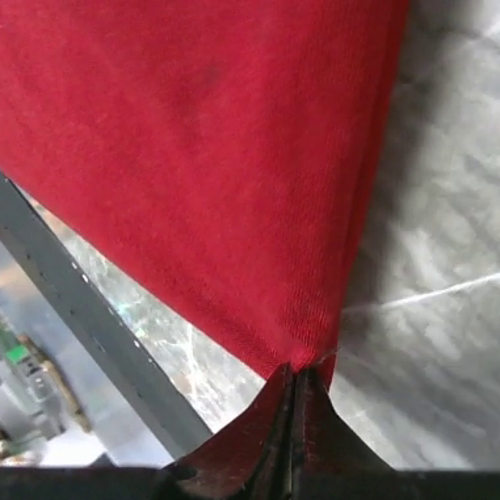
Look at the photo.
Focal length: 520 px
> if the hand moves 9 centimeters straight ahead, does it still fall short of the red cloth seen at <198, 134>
no
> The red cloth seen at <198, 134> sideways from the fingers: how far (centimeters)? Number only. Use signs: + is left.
2.5
